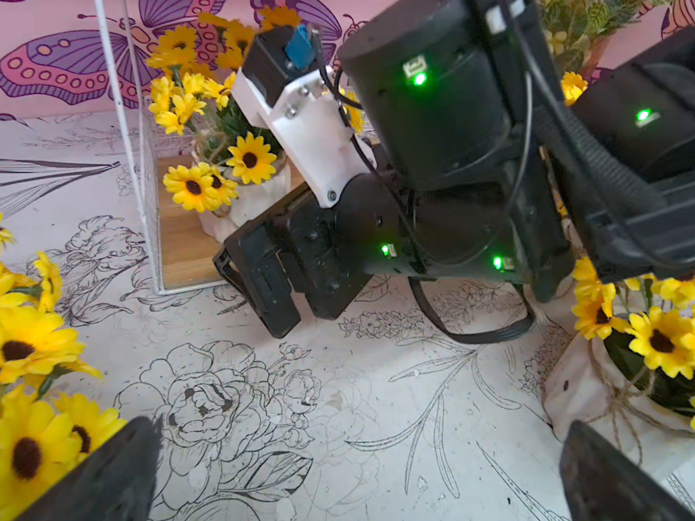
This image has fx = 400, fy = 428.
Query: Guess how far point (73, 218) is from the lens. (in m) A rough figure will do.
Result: 0.41 m
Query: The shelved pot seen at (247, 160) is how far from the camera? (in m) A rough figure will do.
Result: 0.30 m
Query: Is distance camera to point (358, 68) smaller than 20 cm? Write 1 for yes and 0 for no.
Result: 1
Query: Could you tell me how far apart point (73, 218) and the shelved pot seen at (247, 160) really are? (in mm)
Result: 223 mm
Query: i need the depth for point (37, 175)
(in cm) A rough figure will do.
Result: 45 cm
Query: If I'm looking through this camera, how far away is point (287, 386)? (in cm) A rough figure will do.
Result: 31 cm
